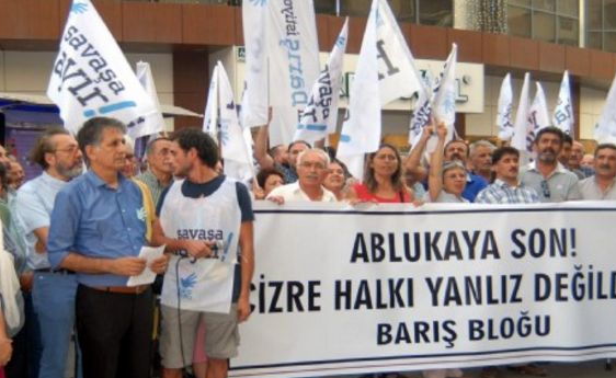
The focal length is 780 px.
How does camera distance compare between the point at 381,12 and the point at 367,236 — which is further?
the point at 381,12

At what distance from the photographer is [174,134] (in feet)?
16.4

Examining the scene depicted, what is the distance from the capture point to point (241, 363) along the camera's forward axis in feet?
18.1

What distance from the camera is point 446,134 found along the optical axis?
266 inches

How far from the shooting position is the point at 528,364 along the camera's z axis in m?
6.49

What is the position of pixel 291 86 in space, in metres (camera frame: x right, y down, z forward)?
(-0.16, -0.94, 7.21)

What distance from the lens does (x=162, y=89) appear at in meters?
19.9

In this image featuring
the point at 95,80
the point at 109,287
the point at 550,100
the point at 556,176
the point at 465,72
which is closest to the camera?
the point at 109,287

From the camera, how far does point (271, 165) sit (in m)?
7.22

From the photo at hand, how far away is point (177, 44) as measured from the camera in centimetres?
1895

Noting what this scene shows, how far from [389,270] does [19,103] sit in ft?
31.0

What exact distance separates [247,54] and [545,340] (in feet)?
11.3

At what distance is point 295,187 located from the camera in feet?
19.4

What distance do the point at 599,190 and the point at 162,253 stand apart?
4.39 meters

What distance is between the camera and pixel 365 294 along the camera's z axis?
5.86 m

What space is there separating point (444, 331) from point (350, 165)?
5.27 feet

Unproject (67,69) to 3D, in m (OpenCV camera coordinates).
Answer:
(-1.73, -0.86, 5.63)

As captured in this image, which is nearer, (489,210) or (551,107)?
(489,210)

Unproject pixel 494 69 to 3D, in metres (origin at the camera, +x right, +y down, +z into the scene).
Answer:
(5.89, -3.76, 24.91)

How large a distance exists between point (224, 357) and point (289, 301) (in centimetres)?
86

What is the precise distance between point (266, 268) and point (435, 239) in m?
1.35

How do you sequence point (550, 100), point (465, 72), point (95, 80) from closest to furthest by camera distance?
point (95, 80) < point (465, 72) < point (550, 100)

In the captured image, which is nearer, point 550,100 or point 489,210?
point 489,210
